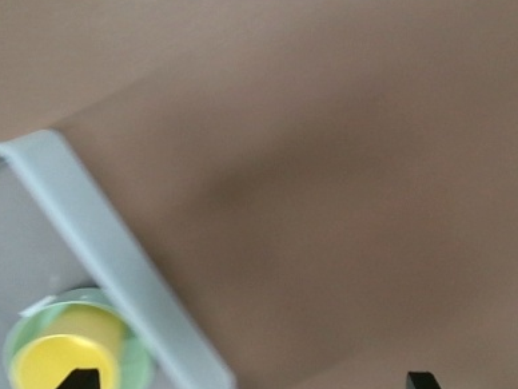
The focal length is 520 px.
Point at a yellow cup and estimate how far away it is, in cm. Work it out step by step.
Position in the image: (84, 338)
Edges: (14, 356), (120, 356)
Apparent size = 120 - 14 = 106 px
Actual size ~ 8.0 cm
Depth = focal length * actual size / apparent size = 520 * 8.0 / 106 = 39.2 cm
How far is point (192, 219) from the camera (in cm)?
46.7
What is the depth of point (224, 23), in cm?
41.1
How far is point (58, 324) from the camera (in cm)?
40.6
